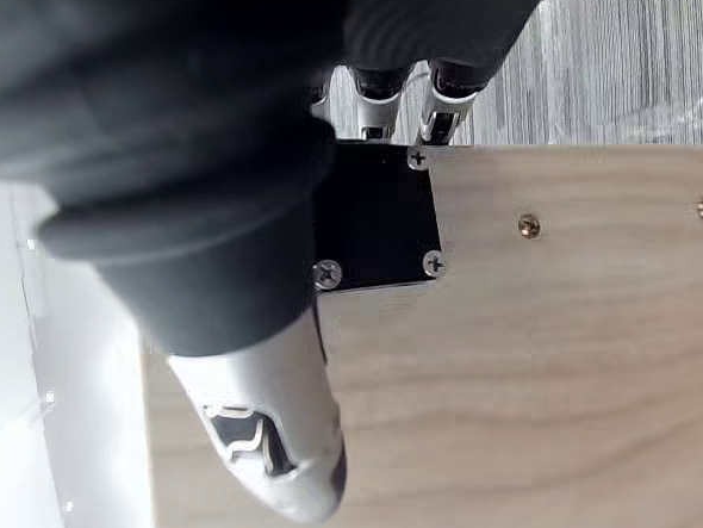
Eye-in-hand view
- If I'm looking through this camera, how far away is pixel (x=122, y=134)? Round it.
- 4 cm.
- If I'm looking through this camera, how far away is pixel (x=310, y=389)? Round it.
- 7 cm.
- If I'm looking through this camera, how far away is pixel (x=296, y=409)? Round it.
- 7 cm.
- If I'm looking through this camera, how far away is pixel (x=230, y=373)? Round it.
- 6 cm.
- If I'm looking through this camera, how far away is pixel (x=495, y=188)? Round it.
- 13 cm.
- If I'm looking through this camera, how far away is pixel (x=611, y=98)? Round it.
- 77 cm.
